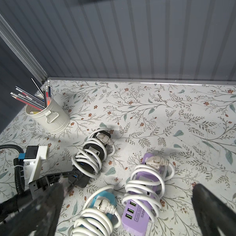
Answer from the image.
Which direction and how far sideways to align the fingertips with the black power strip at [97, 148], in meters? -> left by 0.090
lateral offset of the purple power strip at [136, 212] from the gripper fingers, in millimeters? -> right by 13
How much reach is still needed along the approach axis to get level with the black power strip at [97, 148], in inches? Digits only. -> 9.1
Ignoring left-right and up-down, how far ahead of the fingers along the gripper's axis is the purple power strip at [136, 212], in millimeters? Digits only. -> 88
